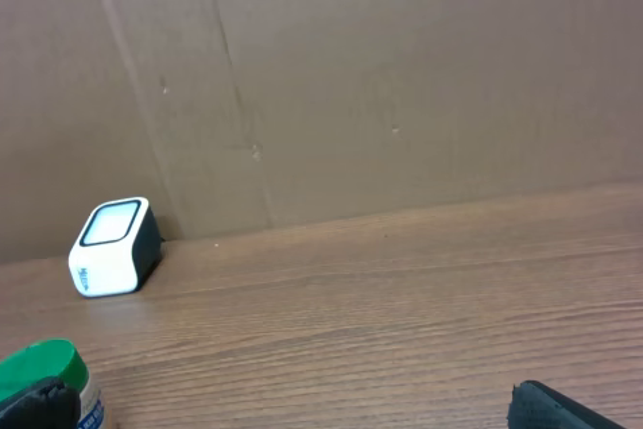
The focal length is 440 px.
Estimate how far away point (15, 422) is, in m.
0.075
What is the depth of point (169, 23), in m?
0.554
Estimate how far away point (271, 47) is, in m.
0.550
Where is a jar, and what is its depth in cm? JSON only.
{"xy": [50, 358], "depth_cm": 31.1}
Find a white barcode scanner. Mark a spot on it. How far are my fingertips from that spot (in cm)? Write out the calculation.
Where the fingertips would meet: pixel (301, 401), depth ≈ 9.5 cm
White barcode scanner: pixel (115, 255), depth ≈ 54.2 cm
Ahead = object depth - fingertip depth = 54.2 - 9.5 = 44.7 cm
Right of the fingertips ≈ -23.2 cm
Down from the fingertips ≈ -1.7 cm
Straight-line distance = sqrt(ahead^2 + right^2 + down^2) = sqrt(44.7^2 + (-23.2)^2 + (-1.7)^2) = 50.4 cm
